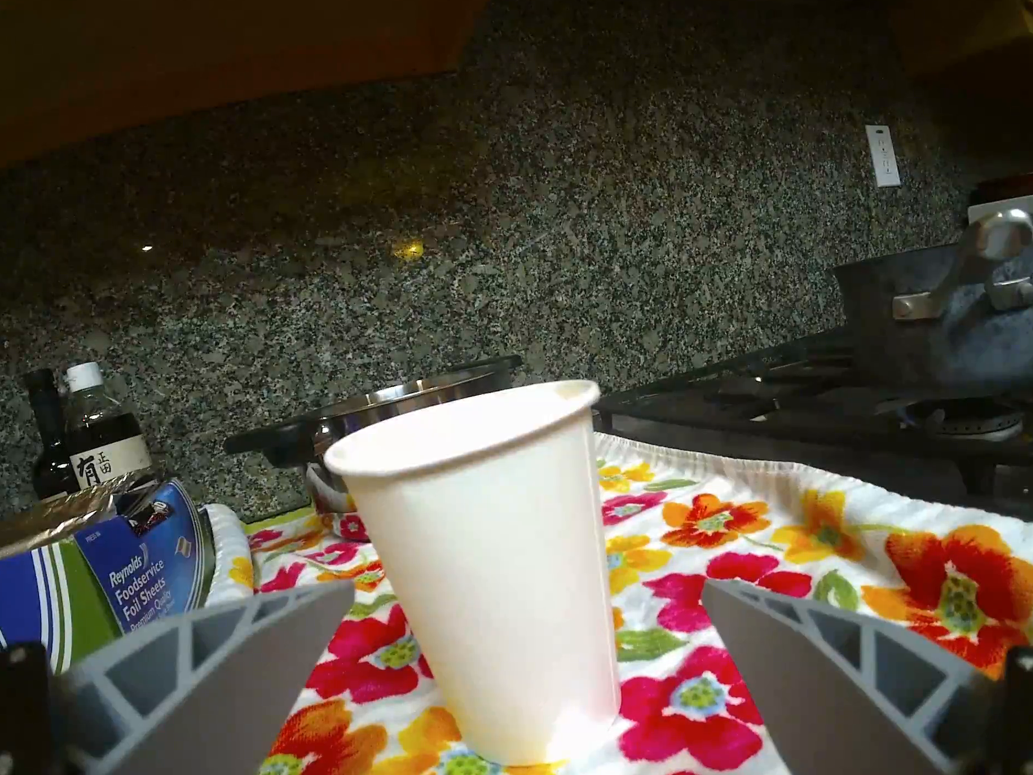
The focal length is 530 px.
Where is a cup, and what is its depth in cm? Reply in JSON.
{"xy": [492, 581], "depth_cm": 13.7}
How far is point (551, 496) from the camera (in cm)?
13.7
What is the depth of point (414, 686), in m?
0.216
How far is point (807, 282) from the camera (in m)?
0.820
